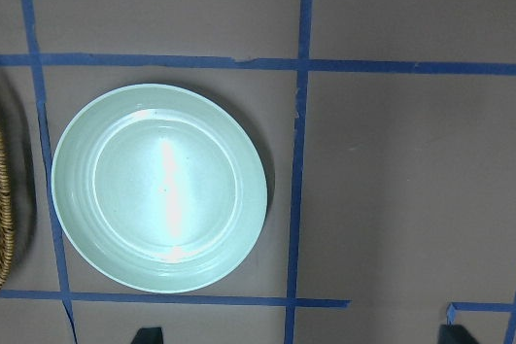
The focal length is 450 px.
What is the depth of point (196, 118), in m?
0.41
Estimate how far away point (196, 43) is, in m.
0.40
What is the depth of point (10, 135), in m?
0.43
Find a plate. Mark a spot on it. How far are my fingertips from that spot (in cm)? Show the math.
Where the fingertips would meet: pixel (299, 336), depth ≈ 15.9 cm
Plate: pixel (158, 179), depth ≈ 43.2 cm
Ahead = object depth - fingertip depth = 43.2 - 15.9 = 27.3 cm
Right of the fingertips ≈ -11.4 cm
Down from the fingertips ≈ -8.3 cm
Straight-line distance = sqrt(ahead^2 + right^2 + down^2) = sqrt(27.3^2 + (-11.4)^2 + (-8.3)^2) = 30.7 cm
